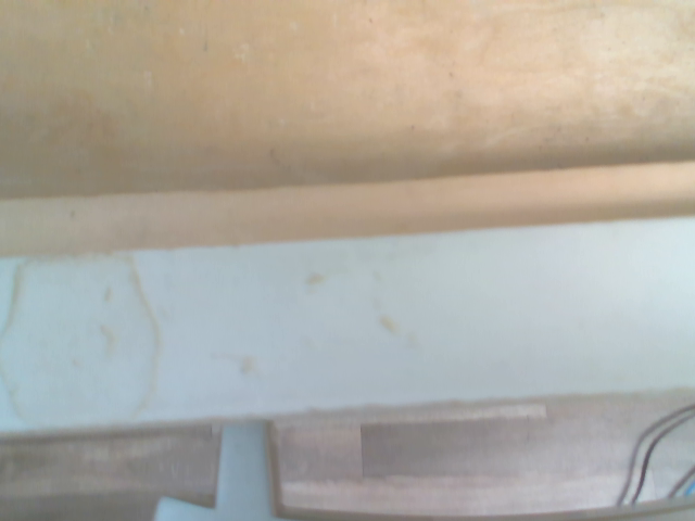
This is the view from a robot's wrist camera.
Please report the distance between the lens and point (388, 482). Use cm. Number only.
86.1
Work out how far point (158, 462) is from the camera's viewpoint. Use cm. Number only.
86.9
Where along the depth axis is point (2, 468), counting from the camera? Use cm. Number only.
86.9
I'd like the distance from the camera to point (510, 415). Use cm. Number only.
87.8
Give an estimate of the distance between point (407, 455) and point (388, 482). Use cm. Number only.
4.3
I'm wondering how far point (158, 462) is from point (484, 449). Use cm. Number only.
42.9
